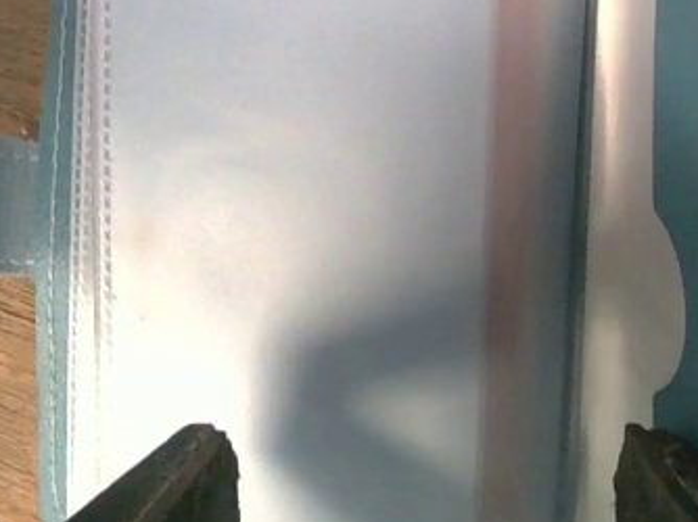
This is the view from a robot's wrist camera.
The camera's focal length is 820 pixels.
Query: Depth of the surface at 383,406 from the viewer?
Result: Somewhere near 102mm.
Query: Please tell me the depth of the surface at 224,255 as seen from the camera.
Result: Its depth is about 105mm.
Query: Give the depth of the surface at 352,487 relative to the camera.
Result: Roughly 104mm.
Query: Estimate depth: the surface at 690,15.
Result: 82mm, roughly.
Query: The surface at 533,140 is how far from the camera?
Result: Approximately 95mm.
Query: Report the depth value at the surface at 11,126.
Result: The depth is 137mm.
Query: From the camera, how far is the surface at 193,506?
Result: Maybe 87mm.
